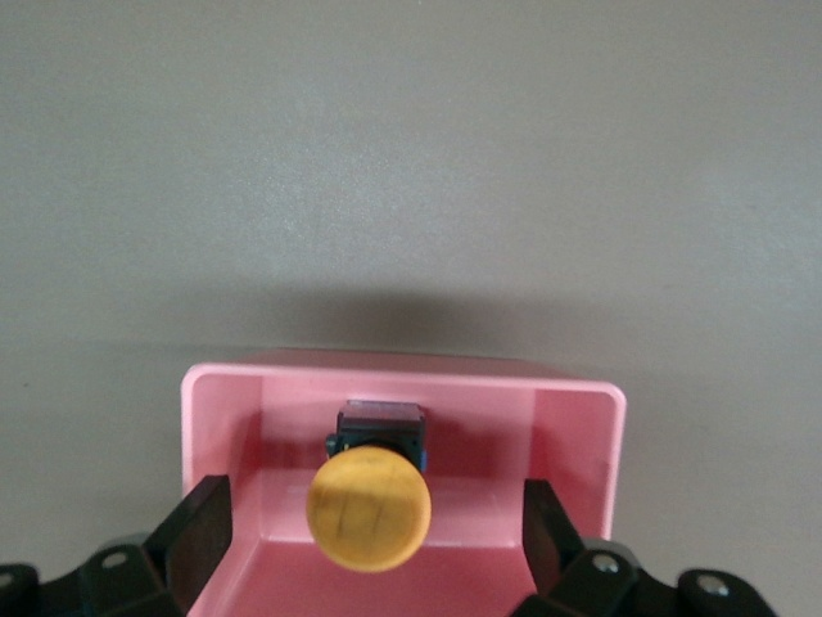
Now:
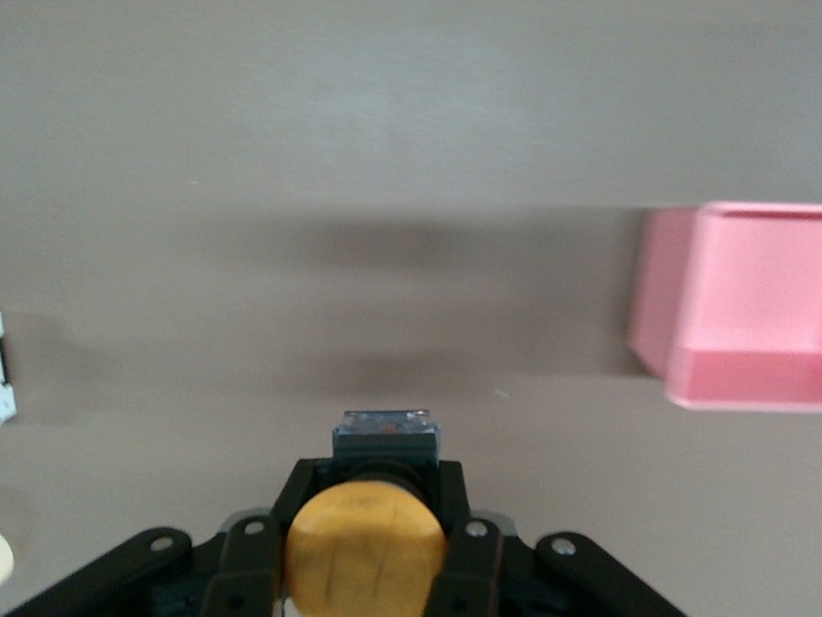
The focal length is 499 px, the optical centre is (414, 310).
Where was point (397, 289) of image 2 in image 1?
out of view
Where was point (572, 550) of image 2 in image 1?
on the gripper
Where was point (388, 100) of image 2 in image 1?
out of view
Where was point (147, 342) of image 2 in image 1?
out of view
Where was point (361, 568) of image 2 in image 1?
moved
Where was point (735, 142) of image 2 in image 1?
[365, 268]
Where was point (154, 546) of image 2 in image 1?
on the gripper
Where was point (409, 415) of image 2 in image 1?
moved
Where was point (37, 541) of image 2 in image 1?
out of view
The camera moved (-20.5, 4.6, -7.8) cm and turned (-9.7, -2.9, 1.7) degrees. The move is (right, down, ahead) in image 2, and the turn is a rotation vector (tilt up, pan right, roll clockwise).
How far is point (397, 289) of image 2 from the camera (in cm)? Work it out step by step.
In image 1: out of view, so can't triangulate
Depth by eye ~ 31.6 cm
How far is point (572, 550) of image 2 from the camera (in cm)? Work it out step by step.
In image 1: it moves with the camera, so can't triangulate
Depth by eye ~ 10.6 cm
